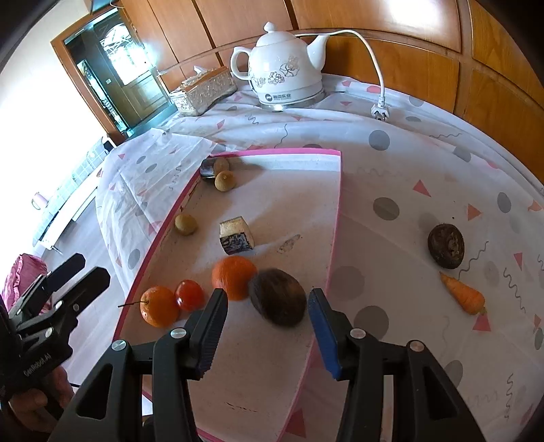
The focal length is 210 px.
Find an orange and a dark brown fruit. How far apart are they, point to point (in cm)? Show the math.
Orange: at (234, 277), depth ≈ 16.0 cm
Dark brown fruit: at (277, 296), depth ≈ 14.5 cm
Offset in the image plane ≈ 3.5 cm
Depth offset = 16.0 - 14.5 = 1.5 cm
Total distance = sqrt(offset in the image plane^2 + depth offset^2) = sqrt(3.5^2 + 1.5^2) = 3.8 cm
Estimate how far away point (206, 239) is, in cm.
22.9
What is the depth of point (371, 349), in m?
0.06
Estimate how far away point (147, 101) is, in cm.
288.3
